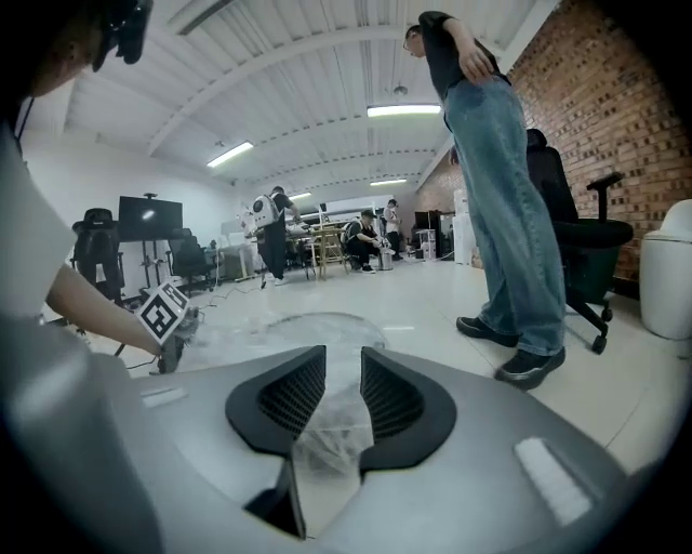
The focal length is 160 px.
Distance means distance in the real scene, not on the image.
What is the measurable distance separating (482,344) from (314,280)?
2.115 m

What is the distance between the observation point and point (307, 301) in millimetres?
1388

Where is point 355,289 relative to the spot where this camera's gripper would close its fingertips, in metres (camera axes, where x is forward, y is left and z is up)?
(1.541, -0.111, -0.126)

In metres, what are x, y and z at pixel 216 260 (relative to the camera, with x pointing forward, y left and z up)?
(3.027, 2.788, 0.251)

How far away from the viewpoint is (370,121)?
2447 millimetres

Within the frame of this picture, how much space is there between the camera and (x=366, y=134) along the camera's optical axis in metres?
2.923

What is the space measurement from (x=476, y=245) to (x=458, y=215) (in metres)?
0.572

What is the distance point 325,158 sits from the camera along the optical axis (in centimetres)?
381.8

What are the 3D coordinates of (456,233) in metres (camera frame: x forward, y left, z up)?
(2.458, -1.926, 0.664)

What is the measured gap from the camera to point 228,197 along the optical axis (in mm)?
3816

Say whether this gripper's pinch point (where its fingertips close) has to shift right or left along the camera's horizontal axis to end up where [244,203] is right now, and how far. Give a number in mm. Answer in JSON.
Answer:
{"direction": "left", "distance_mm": 3057}

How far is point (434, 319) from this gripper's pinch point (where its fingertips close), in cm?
85.0

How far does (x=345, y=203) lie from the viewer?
5303mm

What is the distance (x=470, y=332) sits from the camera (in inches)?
22.19

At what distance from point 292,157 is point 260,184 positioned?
167.7cm

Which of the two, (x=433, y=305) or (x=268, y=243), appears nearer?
(x=433, y=305)

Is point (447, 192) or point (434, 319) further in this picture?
point (447, 192)

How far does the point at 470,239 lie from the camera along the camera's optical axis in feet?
7.520

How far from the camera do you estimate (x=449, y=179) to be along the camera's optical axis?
3.010 m

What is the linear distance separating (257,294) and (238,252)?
225.0 cm

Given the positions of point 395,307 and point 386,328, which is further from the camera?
point 395,307

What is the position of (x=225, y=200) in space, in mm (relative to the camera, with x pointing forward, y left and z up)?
(3703, 3283, 1954)

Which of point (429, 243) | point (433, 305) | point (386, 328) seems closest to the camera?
point (386, 328)

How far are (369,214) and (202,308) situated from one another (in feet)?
8.925

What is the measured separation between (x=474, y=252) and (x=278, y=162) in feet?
15.599

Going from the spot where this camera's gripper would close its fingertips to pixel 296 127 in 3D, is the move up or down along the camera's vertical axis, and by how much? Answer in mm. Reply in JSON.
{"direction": "up", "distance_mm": 2842}

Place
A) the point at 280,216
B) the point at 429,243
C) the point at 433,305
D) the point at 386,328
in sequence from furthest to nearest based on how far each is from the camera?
the point at 429,243 → the point at 280,216 → the point at 433,305 → the point at 386,328
